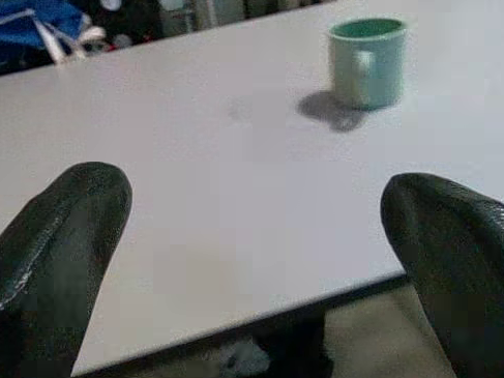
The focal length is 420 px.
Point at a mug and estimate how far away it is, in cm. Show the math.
Location: (367, 47)
Endpoints: (333, 63), (402, 63)
Size in the image = 402 − 333 = 69 px
Real size ≈ 6.7 cm
Depth = focal length × real size / size in the image = 420 × 6.7 / 69 = 40.8 cm
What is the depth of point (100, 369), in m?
0.232
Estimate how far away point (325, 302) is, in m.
0.249
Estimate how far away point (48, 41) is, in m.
0.821
